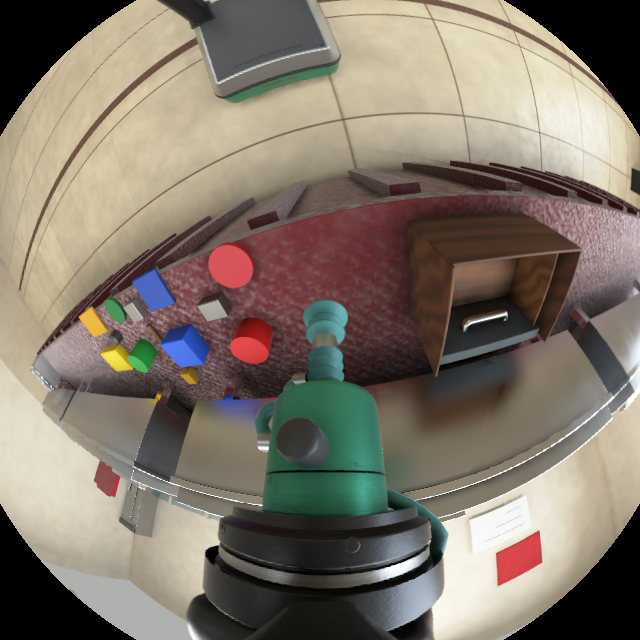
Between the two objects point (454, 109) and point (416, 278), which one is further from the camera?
point (454, 109)

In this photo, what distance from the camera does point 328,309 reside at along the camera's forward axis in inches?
4.58

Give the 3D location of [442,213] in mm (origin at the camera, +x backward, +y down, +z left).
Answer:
(-267, -157, -180)

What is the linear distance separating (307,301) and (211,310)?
0.558 feet

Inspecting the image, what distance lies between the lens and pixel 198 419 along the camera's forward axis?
39.1 centimetres

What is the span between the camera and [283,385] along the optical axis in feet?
1.803

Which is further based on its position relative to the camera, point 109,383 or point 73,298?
point 73,298

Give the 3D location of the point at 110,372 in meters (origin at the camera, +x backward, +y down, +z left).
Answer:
(-0.602, 0.214, 0.855)

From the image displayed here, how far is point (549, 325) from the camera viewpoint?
0.232 m

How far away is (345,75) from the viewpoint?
52.0 cm

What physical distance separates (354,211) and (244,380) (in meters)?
0.463

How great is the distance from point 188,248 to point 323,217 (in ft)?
1.129

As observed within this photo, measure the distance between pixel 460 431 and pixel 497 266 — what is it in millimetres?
282

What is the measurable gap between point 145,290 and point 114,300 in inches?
5.46

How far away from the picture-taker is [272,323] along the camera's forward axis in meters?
0.411

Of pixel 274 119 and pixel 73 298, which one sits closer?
pixel 274 119

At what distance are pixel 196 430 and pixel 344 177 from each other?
105.9 centimetres

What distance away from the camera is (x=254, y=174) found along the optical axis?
33.02 inches

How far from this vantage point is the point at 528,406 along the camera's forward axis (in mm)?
230

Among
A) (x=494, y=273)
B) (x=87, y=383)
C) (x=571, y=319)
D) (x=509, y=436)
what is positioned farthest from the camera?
(x=87, y=383)

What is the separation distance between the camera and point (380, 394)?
348mm

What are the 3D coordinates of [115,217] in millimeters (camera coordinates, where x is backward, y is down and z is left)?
(-872, -649, 1295)

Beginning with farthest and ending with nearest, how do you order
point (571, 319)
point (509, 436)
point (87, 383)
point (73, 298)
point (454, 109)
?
point (73, 298), point (87, 383), point (454, 109), point (571, 319), point (509, 436)
